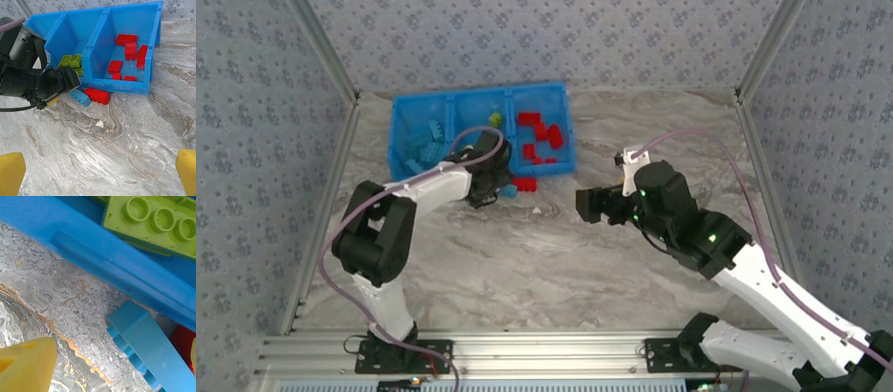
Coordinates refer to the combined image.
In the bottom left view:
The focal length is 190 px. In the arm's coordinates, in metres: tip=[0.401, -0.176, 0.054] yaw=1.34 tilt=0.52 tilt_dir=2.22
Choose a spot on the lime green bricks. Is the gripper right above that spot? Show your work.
Lime green bricks: at (159, 217)
Spot straight below the gripper: (114, 336)
Gap right in the picture ≈ 0.024 m
Gap up in the picture ≈ 0.066 m
Picture right, in the arm's axes = (cos(yaw), sin(yaw)) = (cos(1.34), sin(1.34)) = (0.229, 0.973)
Picture up, in the arm's axes = (-sin(yaw), cos(yaw)) = (-0.973, 0.229)
Move = gap right * picture right + gap up * picture up = 0.024 * (0.229, 0.973) + 0.066 * (-0.973, 0.229) = (-0.059, 0.038) m
New position = tip + move = (0.401, -0.176) + (-0.059, 0.038) = (0.342, -0.138) m
Length of the move = sqrt((-0.059)^2 + 0.038^2) = 0.070 m
Lined up (within 0.02 m)? 0.070 >= 0.02, so no
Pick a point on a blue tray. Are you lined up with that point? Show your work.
Blue tray: at (108, 261)
Spot straight below the gripper: (114, 336)
Gap right in the picture ≈ -0.013 m
Gap up in the picture ≈ 0.041 m
Picture right, in the arm's axes = (cos(yaw), sin(yaw)) = (cos(1.34), sin(1.34)) = (0.229, 0.973)
Picture up, in the arm's axes = (-sin(yaw), cos(yaw)) = (-0.973, 0.229)
Move = gap right * picture right + gap up * picture up = -0.013 * (0.229, 0.973) + 0.041 * (-0.973, 0.229) = (-0.043, -0.003) m
New position = tip + move = (0.401, -0.176) + (-0.043, -0.003) = (0.358, -0.179) m
Length of the move = sqrt((-0.043)^2 + (-0.003)^2) = 0.043 m
Lined up (within 0.02 m)? 0.043 >= 0.02, so no
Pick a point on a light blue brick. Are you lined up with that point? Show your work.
Light blue brick: at (150, 348)
Spot straight below the gripper: (114, 336)
Gap right in the picture ≈ 0.016 m
Gap up in the picture ≈ -0.004 m
Picture right, in the arm's axes = (cos(yaw), sin(yaw)) = (cos(1.34), sin(1.34)) = (0.229, 0.973)
Picture up, in the arm's axes = (-sin(yaw), cos(yaw)) = (-0.973, 0.229)
Move = gap right * picture right + gap up * picture up = 0.016 * (0.229, 0.973) + (-0.004) * (-0.973, 0.229) = (0.008, 0.015) m
New position = tip + move = (0.401, -0.176) + (0.008, 0.015) = (0.409, -0.161) m
Length of the move = sqrt(0.008^2 + 0.015^2) = 0.017 m
Lined up (within 0.02 m)? 0.017 < 0.02, so yes
